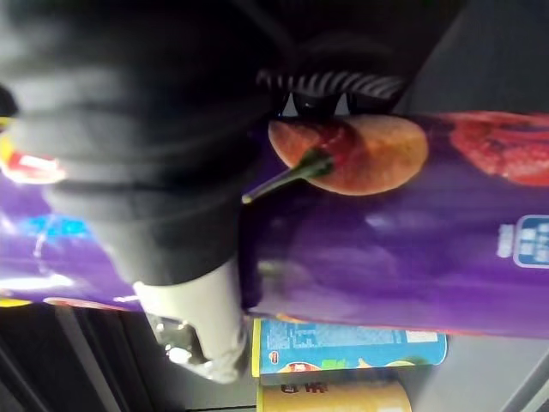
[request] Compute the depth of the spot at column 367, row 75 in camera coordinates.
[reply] Approximately 65 mm
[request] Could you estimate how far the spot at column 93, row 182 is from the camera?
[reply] Approximately 52 mm
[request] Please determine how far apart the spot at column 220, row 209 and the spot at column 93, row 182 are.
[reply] Approximately 26 mm
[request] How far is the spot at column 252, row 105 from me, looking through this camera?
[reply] Approximately 56 mm
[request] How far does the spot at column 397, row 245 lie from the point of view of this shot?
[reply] Approximately 71 mm
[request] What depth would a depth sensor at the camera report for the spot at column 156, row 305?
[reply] Approximately 68 mm
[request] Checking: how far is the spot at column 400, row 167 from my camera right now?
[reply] Approximately 71 mm
